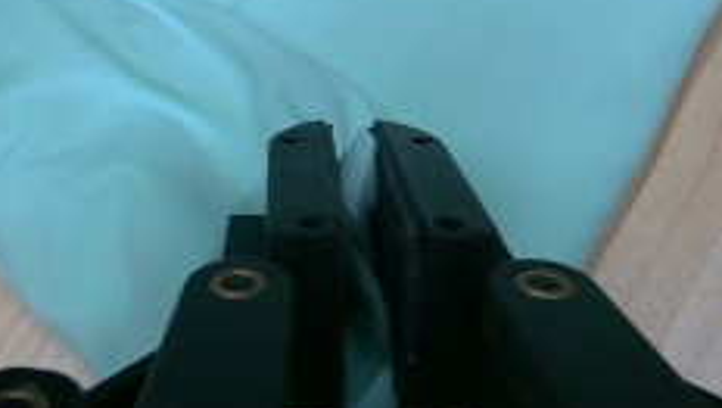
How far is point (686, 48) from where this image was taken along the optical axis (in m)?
0.140

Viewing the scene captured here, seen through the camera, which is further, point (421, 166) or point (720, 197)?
point (720, 197)

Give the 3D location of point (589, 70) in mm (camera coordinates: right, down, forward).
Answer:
(45, -27, 139)

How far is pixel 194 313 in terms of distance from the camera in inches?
2.70

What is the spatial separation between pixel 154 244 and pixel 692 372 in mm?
92

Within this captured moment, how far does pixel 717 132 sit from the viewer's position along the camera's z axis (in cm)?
13.3

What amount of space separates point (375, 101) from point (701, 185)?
0.202 feet

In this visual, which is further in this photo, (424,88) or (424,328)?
(424,88)

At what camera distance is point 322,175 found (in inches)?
3.67

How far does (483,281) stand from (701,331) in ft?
0.192

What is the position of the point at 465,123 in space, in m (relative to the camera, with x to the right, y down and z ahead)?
(0.019, -0.015, 0.125)

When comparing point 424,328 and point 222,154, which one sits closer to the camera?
point 424,328

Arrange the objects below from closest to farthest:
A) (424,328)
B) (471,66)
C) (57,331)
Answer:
(424,328) < (57,331) < (471,66)

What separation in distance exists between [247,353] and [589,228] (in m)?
0.083

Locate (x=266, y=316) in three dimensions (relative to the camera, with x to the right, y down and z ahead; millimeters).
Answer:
(-10, 11, 68)

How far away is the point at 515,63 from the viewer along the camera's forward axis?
0.424 feet

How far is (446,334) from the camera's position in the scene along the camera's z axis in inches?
3.30

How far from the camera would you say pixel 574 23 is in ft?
0.468

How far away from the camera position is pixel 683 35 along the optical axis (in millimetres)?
141

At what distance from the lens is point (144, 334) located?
10.5 centimetres

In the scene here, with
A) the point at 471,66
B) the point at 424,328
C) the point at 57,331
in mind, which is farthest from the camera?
the point at 471,66

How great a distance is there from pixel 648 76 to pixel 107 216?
0.350ft

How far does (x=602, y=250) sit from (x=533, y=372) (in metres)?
0.067
